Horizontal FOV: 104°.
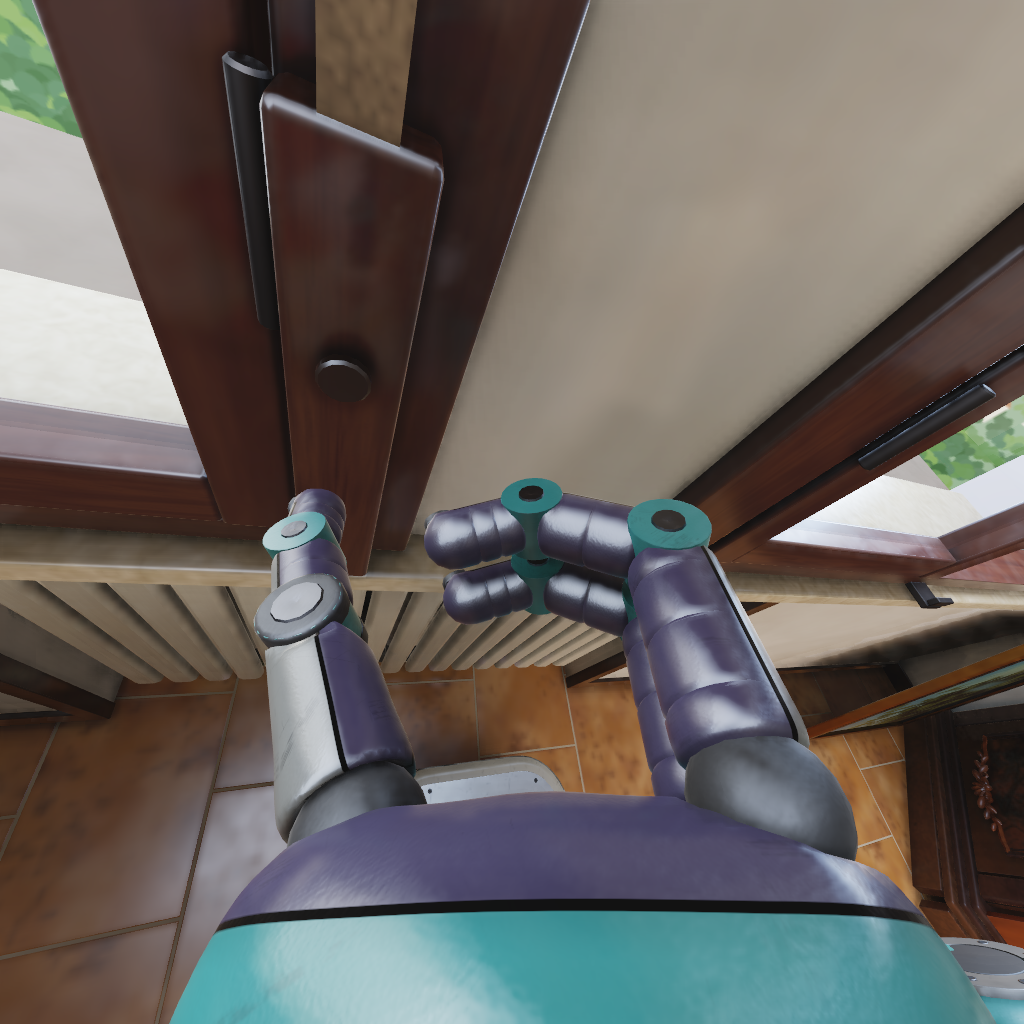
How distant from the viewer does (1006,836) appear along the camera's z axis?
1.284 m

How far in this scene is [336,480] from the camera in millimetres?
233

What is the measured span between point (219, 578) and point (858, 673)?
2475 mm

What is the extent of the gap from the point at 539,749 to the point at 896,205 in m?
1.283

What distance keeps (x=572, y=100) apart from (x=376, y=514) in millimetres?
226

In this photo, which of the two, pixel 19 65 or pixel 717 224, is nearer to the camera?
pixel 717 224

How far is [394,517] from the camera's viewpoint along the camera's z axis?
32.3 centimetres

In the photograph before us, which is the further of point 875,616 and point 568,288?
point 875,616

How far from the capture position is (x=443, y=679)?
1.165m

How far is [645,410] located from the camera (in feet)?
0.936

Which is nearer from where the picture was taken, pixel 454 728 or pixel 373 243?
pixel 373 243

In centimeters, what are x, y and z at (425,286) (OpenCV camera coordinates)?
(-3.8, -9.9, 17.4)

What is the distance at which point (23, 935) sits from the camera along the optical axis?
2.260 ft

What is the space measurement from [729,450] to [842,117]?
213 mm

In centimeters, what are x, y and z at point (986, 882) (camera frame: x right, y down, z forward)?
(148.5, 116.0, 124.8)

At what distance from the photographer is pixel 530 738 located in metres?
1.164

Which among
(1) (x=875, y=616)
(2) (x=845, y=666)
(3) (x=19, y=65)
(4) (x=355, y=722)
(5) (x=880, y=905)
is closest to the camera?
(5) (x=880, y=905)

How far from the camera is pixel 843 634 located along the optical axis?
3.694 feet

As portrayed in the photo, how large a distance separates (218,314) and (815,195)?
0.270 meters

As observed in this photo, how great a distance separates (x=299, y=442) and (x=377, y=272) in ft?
0.331

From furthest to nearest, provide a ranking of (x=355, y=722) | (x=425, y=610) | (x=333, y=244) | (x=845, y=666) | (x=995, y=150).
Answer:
(x=845, y=666)
(x=425, y=610)
(x=995, y=150)
(x=333, y=244)
(x=355, y=722)

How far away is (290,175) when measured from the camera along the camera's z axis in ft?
0.382

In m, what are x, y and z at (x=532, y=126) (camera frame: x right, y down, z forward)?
(0.007, -0.130, 0.135)
